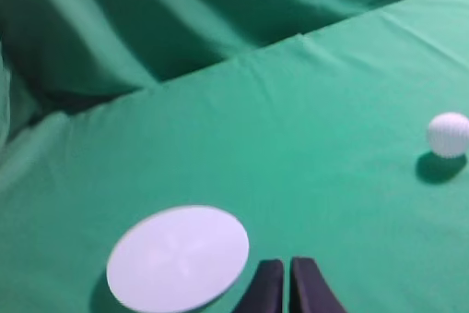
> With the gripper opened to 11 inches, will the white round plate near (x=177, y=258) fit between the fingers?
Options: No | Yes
Yes
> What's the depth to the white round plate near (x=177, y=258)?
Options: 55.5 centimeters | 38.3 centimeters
38.3 centimeters
